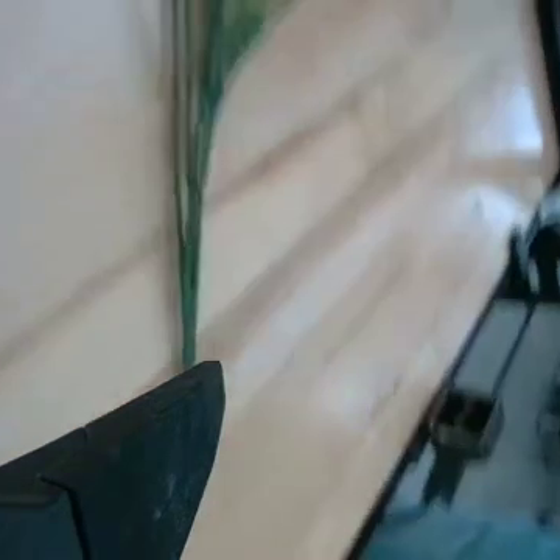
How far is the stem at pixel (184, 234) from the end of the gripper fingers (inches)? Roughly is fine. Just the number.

6

